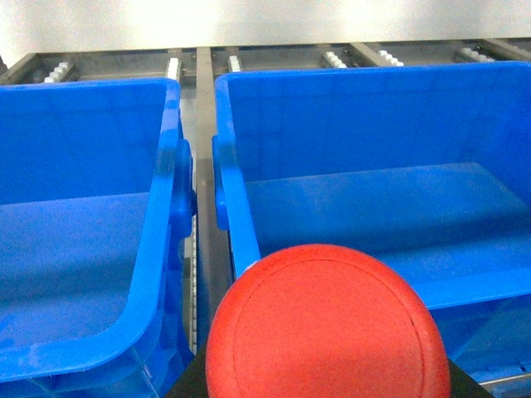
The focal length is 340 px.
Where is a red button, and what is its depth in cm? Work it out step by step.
Pixel: (319, 321)
Endpoints: (213, 321), (432, 321)
Size in the image = 432 - 213 = 219 px
Real size: about 4.9 cm
Depth = focal length * real size / size in the image = 340 * 4.9 / 219 = 7.6 cm
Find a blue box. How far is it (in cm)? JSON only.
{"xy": [96, 195], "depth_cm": 45.4}
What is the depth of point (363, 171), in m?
0.514
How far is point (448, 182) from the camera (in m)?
0.505
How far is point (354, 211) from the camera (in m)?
0.458
